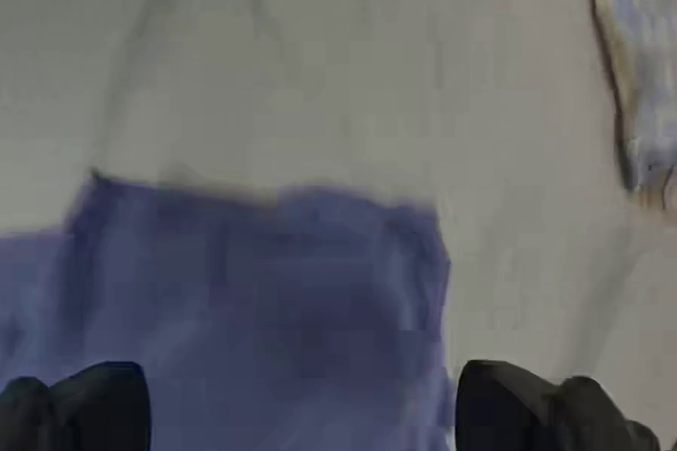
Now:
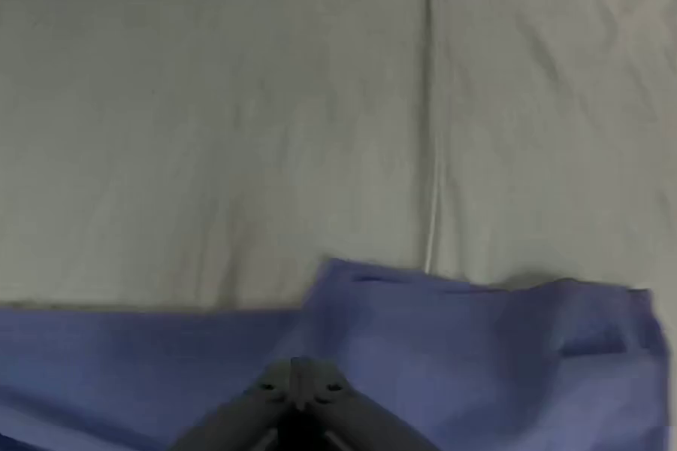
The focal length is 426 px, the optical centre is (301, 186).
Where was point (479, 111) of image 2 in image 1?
[170, 49]
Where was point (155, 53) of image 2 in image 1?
out of view
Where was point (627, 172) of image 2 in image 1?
[306, 85]
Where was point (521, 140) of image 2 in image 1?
[197, 69]
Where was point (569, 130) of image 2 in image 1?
[253, 52]
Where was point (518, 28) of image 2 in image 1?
out of view
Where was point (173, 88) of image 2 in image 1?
out of view
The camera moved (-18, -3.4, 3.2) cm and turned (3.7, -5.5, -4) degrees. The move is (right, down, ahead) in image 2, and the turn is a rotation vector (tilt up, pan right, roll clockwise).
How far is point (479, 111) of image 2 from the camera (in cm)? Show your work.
In image 1: (170, 49)
Lens distortion: too large to triangulate
Depth by eye: about 26.9 cm
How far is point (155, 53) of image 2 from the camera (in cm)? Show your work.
In image 1: out of view, so can't triangulate
Depth by eye: about 36.5 cm
